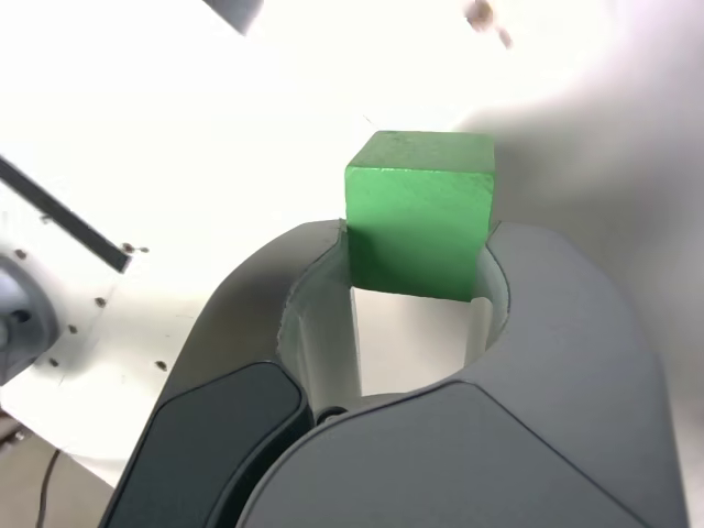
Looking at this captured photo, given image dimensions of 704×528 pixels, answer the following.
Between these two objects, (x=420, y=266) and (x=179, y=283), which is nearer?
(x=420, y=266)

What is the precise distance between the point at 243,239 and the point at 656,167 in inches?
8.48

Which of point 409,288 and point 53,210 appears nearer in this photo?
point 409,288

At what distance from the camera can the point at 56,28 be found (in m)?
0.23

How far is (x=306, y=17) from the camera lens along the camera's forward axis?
0.643 ft

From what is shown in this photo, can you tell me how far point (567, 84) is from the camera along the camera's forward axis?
7.14 inches

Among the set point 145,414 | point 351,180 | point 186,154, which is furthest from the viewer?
point 145,414

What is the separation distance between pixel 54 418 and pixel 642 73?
1.762ft

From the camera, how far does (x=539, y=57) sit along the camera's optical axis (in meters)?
0.18

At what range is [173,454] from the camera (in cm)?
6.3

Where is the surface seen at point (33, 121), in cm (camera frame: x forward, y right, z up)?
(26.3, -19.5, 8.9)

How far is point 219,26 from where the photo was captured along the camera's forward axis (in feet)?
0.68

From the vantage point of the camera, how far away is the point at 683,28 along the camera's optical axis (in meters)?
0.16

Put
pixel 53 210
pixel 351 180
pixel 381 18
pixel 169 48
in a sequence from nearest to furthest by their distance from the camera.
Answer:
pixel 351 180
pixel 381 18
pixel 169 48
pixel 53 210

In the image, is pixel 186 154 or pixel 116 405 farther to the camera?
pixel 116 405

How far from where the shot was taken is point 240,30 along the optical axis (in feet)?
0.68

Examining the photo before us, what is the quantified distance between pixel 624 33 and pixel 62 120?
0.30m

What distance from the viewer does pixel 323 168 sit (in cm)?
22.8

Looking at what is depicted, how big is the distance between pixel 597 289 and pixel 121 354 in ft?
1.19

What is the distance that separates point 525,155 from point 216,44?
160 mm

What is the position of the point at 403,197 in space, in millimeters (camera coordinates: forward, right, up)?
(106, 13, 17)

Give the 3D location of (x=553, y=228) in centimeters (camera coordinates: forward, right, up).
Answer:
(21.1, 10.1, 1.8)

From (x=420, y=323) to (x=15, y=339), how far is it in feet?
1.05
